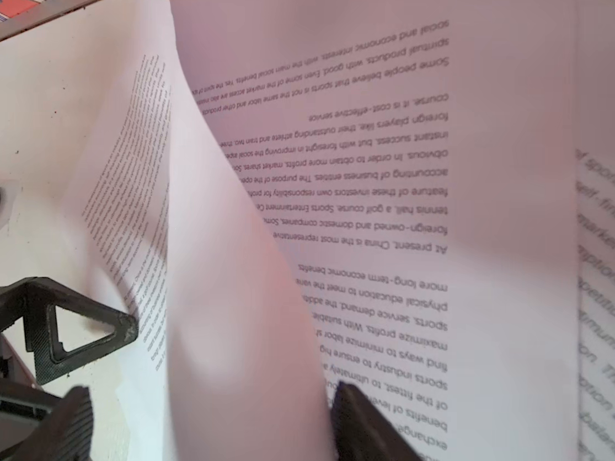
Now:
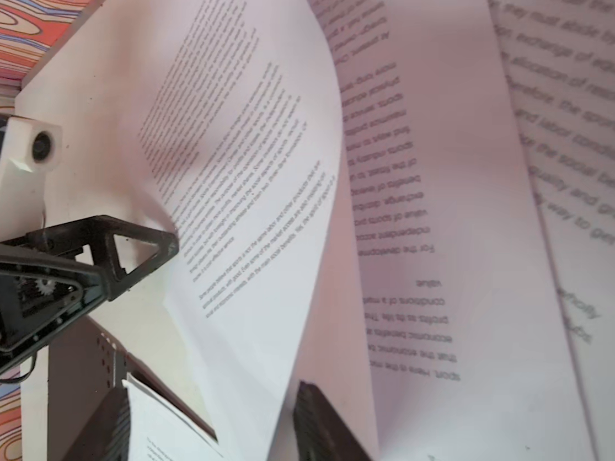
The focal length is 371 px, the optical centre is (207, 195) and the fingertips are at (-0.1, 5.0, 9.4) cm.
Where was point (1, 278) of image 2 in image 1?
out of view
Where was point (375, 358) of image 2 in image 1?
out of view
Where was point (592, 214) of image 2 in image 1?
out of view
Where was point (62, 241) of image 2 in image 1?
out of view
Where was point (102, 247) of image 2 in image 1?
[40, 320]
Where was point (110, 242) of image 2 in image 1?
[50, 315]
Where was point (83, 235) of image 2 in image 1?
[18, 306]
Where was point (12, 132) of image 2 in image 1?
out of view
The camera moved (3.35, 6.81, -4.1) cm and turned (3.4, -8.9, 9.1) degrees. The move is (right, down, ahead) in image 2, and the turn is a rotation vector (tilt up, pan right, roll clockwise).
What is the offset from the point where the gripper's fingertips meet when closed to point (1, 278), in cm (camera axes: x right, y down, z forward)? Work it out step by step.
Same point in image 1: out of view, so can't triangulate
Estimated depth ≈ 20.6 cm
Right of the camera ≈ -11.4 cm
Down from the camera ≈ 4.3 cm
From the fingertips = (right, down, depth) - fingertips = (-11.4, 4.3, 20.6) - (-0.1, 5.0, 9.4) = (-11.3, -0.7, 11.2) cm
Would closing now pinch that exact spot? no
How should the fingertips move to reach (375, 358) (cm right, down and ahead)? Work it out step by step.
Same point in image 1: out of view, so can't triangulate
Estimated depth ≈ 16.4 cm
Right of the camera ≈ 7.4 cm
Down from the camera ≈ 6.8 cm
From the fingertips = (right, down, depth) - fingertips = (7.4, 6.8, 16.4) - (-0.1, 5.0, 9.4) = (7.5, 1.8, 7.0) cm
Would closing now pinch that exact spot? no
